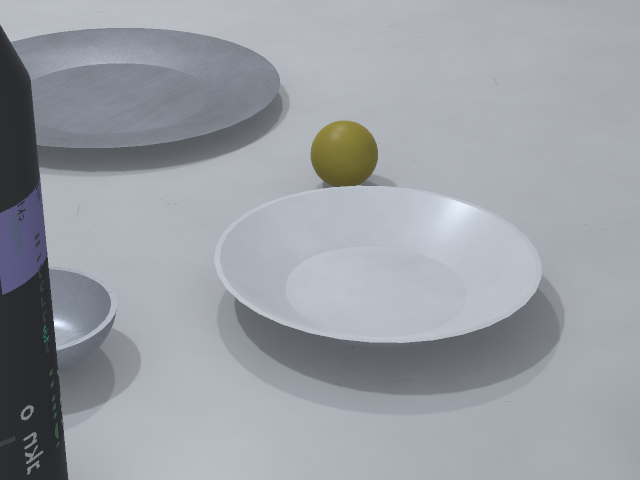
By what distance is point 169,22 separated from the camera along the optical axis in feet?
3.552

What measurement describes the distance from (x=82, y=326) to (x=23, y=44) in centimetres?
42.2

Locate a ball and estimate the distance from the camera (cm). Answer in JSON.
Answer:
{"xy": [344, 154], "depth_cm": 76.4}

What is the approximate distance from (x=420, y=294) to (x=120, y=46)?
0.431 meters

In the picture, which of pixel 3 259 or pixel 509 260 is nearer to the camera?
pixel 3 259

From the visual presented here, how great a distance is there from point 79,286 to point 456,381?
0.196 meters

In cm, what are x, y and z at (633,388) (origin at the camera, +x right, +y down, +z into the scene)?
(15.1, 7.2, 59.8)

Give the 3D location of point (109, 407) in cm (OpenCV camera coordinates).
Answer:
(-9.8, 7.8, 57.6)

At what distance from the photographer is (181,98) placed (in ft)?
2.994

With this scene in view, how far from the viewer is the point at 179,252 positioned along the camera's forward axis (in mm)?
711

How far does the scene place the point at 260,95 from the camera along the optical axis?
89.3 cm

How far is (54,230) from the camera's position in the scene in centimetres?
73.2

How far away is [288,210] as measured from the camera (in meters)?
0.715

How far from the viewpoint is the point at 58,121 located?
0.869 metres

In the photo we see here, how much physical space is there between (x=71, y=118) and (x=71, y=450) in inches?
14.90

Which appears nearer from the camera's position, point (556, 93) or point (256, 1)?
point (556, 93)

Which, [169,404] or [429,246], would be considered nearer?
[169,404]

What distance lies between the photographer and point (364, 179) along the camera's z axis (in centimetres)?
77.9
